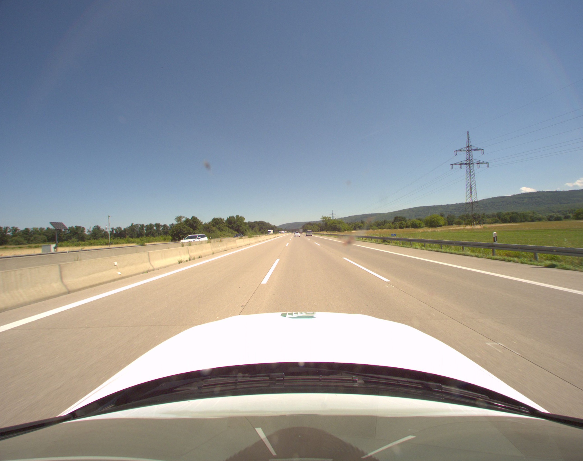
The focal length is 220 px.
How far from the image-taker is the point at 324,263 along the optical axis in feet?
33.6

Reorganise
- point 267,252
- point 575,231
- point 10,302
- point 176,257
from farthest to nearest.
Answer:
point 575,231 → point 267,252 → point 176,257 → point 10,302

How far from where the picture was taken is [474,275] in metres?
6.99

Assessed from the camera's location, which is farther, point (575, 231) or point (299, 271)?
point (575, 231)

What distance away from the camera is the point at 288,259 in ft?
40.0

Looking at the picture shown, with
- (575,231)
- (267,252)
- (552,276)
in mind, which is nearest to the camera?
(552,276)

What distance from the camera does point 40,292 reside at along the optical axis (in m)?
5.28

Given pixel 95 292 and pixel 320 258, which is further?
pixel 320 258

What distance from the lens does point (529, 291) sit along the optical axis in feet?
16.8

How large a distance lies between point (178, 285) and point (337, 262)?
22.2 feet

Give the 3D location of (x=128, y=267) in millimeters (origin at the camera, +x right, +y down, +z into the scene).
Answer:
(-6310, 1416, 8235)

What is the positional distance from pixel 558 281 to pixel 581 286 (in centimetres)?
53

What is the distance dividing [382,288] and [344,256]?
731 centimetres

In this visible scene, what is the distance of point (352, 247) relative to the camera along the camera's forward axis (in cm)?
1990

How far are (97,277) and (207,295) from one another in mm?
4280

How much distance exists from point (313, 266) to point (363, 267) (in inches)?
80.8

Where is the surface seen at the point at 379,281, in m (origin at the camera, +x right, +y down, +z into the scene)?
(2.48, 1.53, 6.46)

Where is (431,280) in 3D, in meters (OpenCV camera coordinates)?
(4.05, 1.49, 6.47)

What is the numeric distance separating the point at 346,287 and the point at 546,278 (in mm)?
6077

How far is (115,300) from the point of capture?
16.9 feet

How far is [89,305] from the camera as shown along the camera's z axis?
16.0 feet

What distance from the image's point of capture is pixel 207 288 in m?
6.17

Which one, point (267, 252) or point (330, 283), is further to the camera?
point (267, 252)
